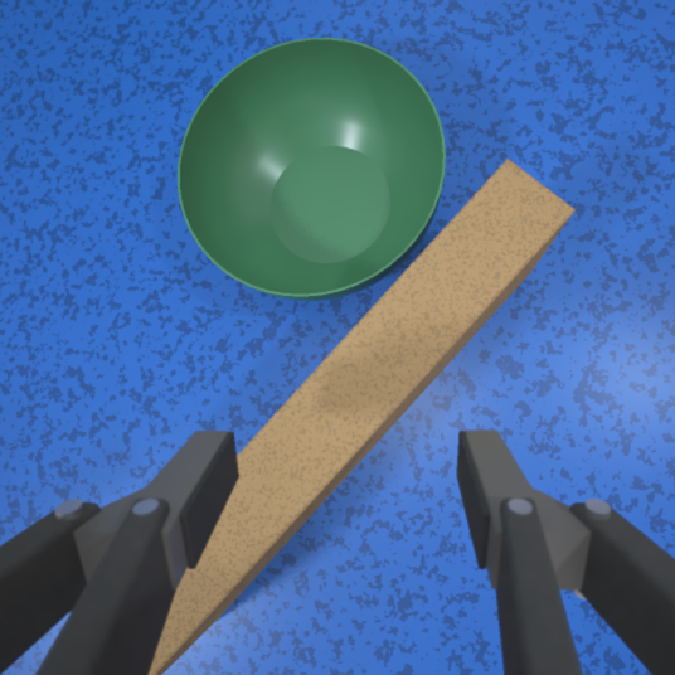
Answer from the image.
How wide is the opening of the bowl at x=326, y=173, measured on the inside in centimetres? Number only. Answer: 12
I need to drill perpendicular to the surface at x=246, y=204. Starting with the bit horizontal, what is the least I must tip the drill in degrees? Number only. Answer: 50
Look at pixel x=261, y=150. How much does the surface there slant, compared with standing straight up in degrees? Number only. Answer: 48
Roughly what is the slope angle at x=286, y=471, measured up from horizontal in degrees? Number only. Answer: 0
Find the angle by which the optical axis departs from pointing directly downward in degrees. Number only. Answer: 14
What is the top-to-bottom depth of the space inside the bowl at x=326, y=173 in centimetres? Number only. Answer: 4
